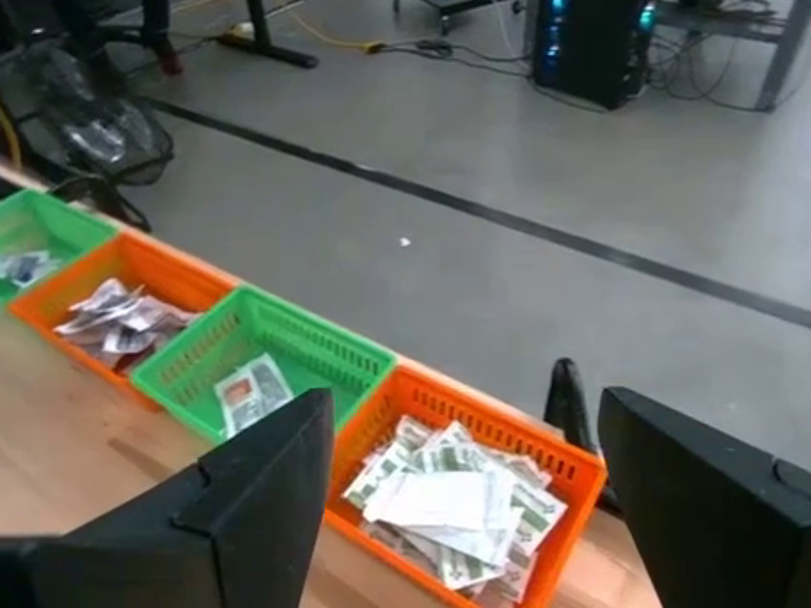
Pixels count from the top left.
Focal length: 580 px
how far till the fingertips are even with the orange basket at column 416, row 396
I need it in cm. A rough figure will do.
25

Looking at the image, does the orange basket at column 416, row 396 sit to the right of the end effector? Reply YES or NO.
NO.

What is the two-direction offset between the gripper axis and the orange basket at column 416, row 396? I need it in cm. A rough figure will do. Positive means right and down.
(-1, 14)

